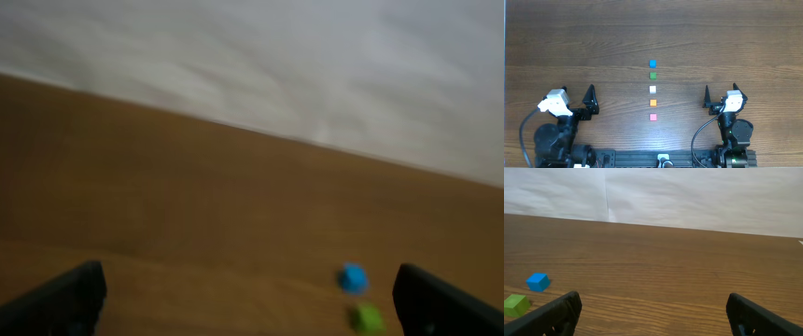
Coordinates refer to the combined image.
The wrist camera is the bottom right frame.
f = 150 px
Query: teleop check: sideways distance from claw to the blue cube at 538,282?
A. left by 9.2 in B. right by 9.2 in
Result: A
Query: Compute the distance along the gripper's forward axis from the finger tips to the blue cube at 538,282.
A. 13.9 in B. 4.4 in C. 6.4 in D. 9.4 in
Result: C
